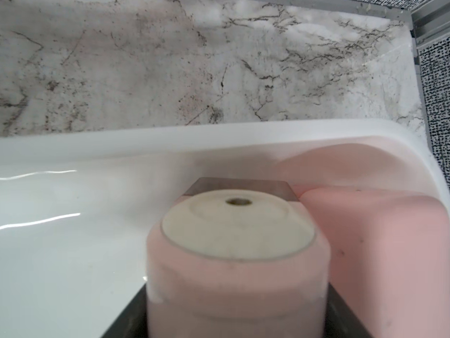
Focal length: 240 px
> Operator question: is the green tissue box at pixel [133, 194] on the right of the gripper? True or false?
The camera can't see the green tissue box from here.
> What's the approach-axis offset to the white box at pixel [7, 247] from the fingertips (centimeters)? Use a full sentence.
The fingertips would draw even with the white box at pixel [7, 247] after a forward move of 2.2cm.
